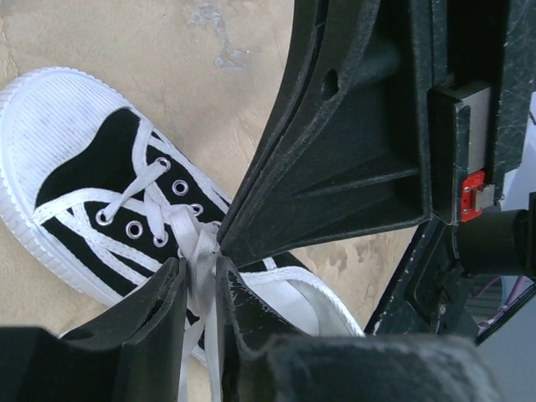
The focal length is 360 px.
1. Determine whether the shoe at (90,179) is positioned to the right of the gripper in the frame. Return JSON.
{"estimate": false}
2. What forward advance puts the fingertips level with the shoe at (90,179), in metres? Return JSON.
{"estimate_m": 0.048}
